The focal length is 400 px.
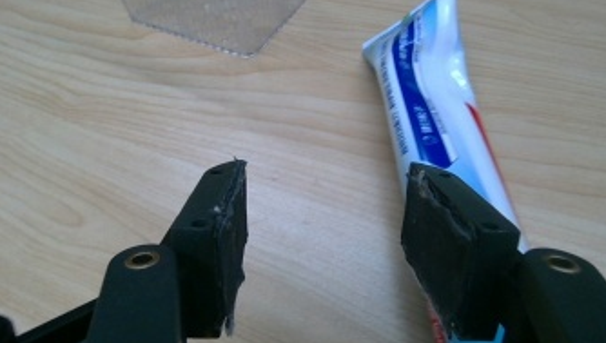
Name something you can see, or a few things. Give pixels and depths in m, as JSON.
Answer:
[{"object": "toothpaste tube", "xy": [436, 106], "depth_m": 0.171}]

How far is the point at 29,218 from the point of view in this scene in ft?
0.59

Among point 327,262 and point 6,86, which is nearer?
point 327,262

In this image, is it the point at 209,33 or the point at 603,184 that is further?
the point at 209,33

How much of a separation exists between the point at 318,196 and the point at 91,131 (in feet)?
0.42

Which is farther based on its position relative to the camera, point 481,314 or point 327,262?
point 327,262

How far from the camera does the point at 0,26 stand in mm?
266

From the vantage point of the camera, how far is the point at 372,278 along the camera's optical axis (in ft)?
0.52

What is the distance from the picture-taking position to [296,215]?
0.577 feet

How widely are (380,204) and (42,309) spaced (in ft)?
0.48

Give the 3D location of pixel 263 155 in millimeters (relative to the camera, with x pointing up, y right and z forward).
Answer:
(8, -19, 195)

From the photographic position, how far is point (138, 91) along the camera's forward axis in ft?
0.73

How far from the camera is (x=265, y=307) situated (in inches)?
6.03

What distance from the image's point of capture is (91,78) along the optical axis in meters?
0.23

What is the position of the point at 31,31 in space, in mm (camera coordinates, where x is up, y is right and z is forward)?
(94, -183, 261)

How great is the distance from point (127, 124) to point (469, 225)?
0.616 ft

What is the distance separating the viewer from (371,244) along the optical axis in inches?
6.58

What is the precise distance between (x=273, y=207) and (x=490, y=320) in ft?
0.37
